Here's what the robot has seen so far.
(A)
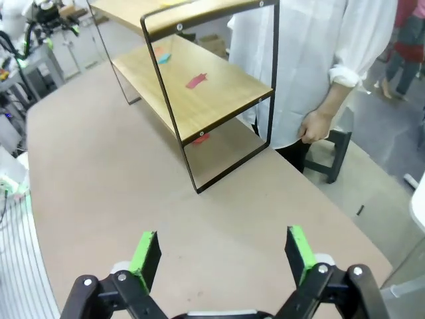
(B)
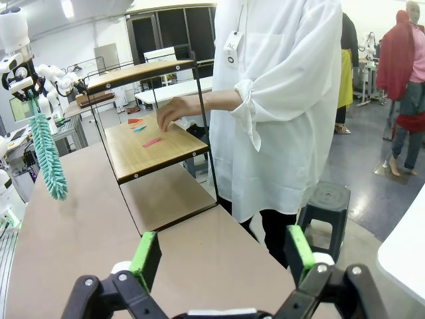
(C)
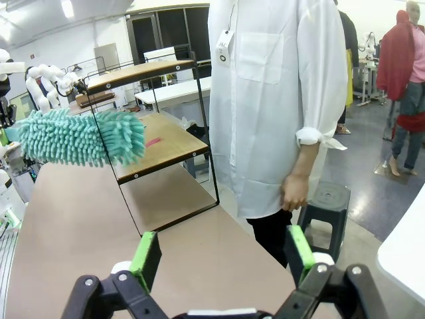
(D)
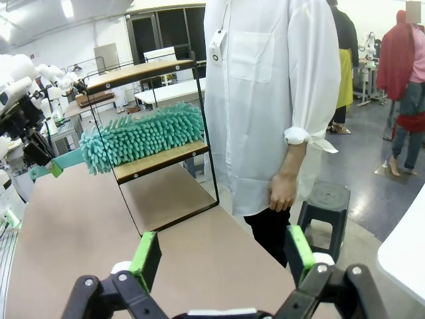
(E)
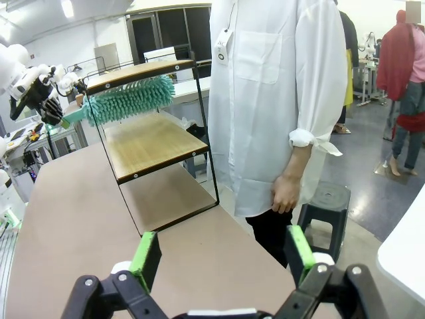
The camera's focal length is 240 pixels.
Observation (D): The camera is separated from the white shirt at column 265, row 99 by 59.9 cm.
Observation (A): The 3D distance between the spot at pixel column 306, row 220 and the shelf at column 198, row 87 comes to 33.5 cm.
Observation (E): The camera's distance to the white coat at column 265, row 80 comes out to 57.8 cm.
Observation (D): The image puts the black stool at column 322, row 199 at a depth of 119.3 cm.
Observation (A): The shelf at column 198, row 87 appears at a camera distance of 44.7 cm.
